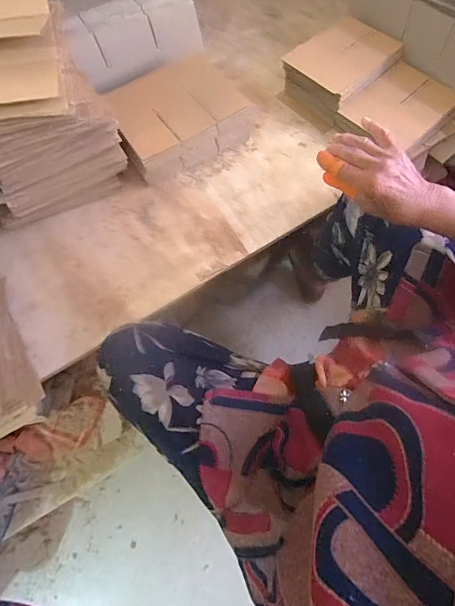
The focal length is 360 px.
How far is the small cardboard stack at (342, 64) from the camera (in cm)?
76.8
